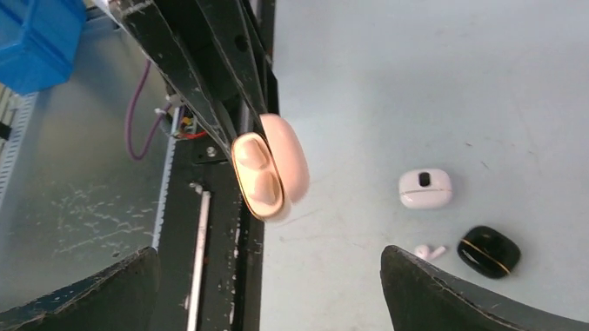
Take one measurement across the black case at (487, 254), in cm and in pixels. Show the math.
Real span ~ 4.5 cm
Edges: (476, 271), (501, 233)
Apparent span = sqrt((501 - 476)**2 + (271 - 233)**2) = 45 px
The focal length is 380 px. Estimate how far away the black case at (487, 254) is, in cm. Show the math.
Depth = focal length * real span / apparent span = 380 * 4.5 / 45 = 38.0 cm
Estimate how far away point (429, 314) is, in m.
0.103
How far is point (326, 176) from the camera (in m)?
0.475
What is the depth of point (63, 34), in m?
0.717
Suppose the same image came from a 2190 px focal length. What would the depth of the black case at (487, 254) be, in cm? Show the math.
Depth = focal length * real span / apparent span = 2190 * 4.5 / 45 = 219.0 cm
